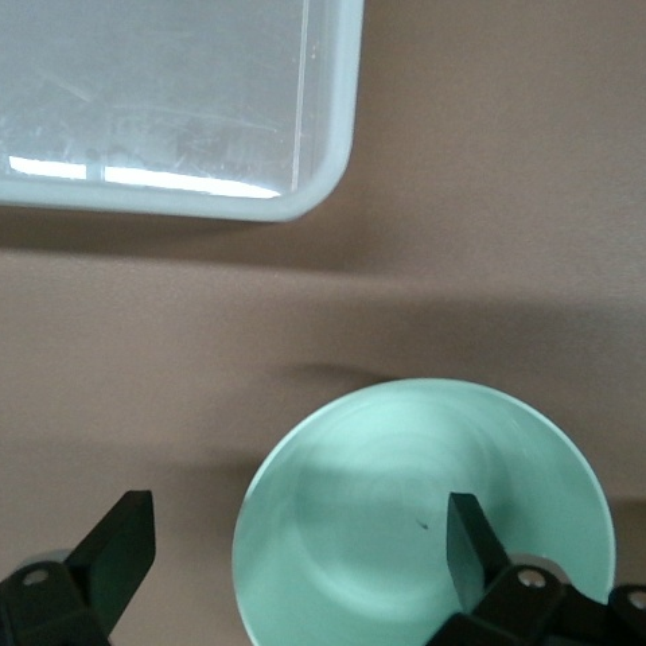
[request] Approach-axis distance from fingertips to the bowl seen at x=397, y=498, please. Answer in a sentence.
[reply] Measured along the approach axis, the fingertips are short of the bowl seen at x=397, y=498 by 3.9 cm.
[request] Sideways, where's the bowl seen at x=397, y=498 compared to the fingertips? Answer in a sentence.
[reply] The arm's lateral step to align the jaws with the bowl seen at x=397, y=498 is 3.6 cm to the right.
